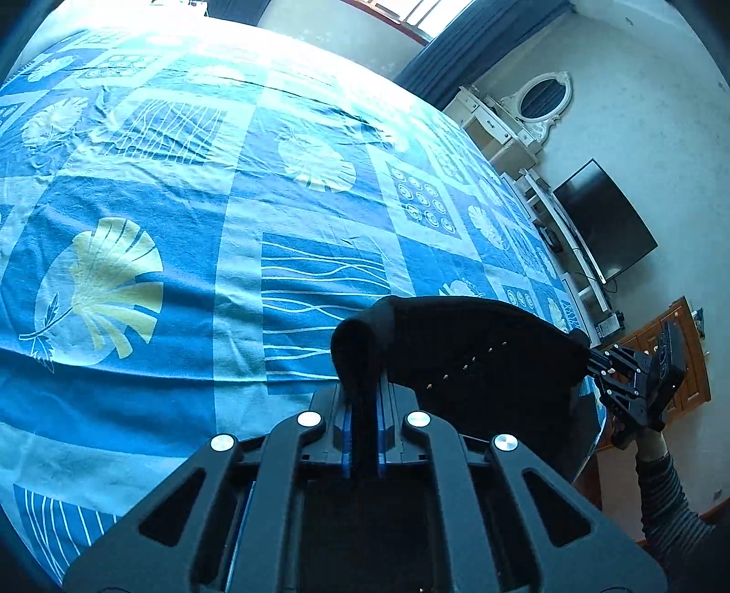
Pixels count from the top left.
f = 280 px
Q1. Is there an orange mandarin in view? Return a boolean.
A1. false

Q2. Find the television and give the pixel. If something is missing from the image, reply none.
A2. [602, 224]

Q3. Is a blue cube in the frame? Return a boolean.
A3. false

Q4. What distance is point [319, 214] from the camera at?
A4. Close to 33 centimetres.

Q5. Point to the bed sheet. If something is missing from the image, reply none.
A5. [182, 219]

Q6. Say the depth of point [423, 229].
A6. Close to 45 centimetres.

